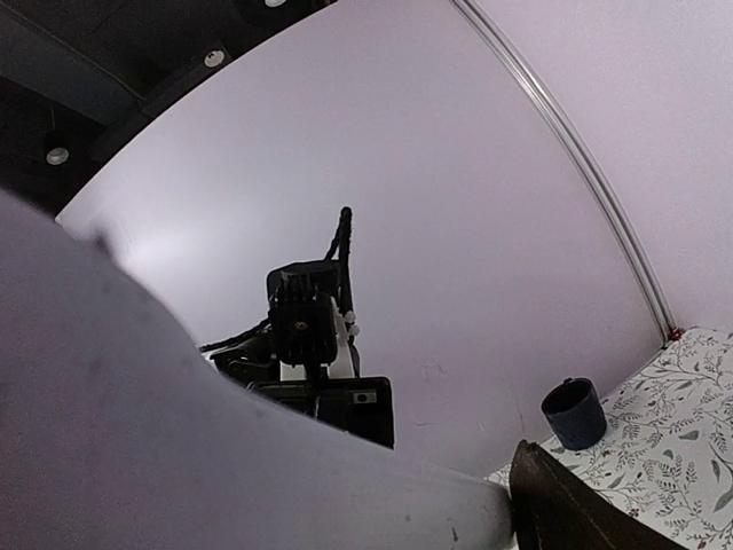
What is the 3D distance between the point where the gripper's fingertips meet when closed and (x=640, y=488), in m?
0.472

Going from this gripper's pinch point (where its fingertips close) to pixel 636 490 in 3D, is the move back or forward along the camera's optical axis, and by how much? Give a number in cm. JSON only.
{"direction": "forward", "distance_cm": 25.8}

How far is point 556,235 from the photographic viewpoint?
658mm

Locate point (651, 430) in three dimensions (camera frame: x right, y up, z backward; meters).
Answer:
(0.405, -0.226, -0.426)

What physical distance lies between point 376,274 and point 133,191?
536mm

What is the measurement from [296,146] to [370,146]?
137 millimetres

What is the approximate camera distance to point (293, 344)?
222 millimetres

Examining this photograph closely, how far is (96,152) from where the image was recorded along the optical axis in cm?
236.1

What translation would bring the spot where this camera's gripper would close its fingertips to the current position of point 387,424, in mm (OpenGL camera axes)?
(12, -51, -159)

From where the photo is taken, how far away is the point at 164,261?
70.2 cm

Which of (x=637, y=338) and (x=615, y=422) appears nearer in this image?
(x=615, y=422)

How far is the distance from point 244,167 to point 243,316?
278 mm

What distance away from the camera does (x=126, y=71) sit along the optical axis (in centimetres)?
212.9

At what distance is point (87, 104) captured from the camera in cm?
208.1

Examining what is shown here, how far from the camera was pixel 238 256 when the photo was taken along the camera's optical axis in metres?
0.692

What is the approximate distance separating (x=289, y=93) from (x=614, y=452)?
0.823 metres

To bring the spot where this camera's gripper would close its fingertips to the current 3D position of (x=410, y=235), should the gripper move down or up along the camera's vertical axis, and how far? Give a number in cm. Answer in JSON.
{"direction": "up", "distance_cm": 11.7}

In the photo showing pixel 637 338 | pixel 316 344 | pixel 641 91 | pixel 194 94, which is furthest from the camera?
pixel 194 94

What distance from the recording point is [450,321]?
0.670 metres

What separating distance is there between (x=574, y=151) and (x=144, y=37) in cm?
277.2

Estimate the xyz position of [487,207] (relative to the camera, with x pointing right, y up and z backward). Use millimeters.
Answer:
(211, 115, -666)

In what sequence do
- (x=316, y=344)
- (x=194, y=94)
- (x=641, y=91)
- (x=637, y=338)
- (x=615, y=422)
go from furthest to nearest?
(x=194, y=94) > (x=637, y=338) > (x=615, y=422) > (x=641, y=91) > (x=316, y=344)

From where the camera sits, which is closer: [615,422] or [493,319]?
[615,422]

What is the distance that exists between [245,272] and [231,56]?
8.068 ft

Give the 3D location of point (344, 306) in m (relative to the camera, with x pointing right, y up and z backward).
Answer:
(-0.020, -0.028, -0.323)

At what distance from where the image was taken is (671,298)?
1.949 feet
